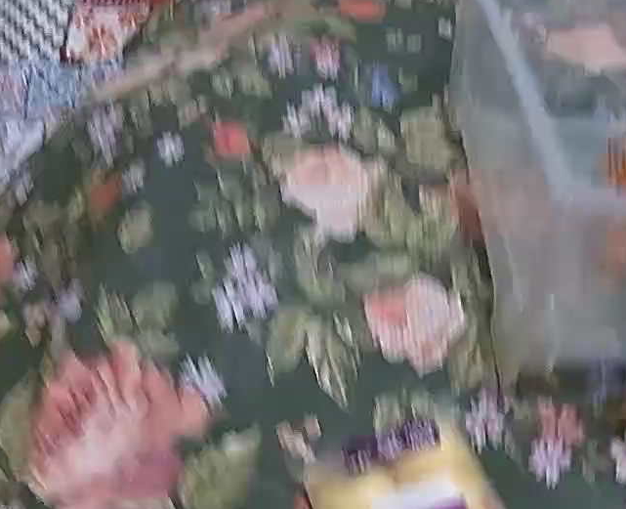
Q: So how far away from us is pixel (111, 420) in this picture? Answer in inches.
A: 6.8
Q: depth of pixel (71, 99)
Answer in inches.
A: 27.6
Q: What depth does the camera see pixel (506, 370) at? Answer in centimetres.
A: 17.4
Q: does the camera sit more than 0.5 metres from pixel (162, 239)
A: Nope.
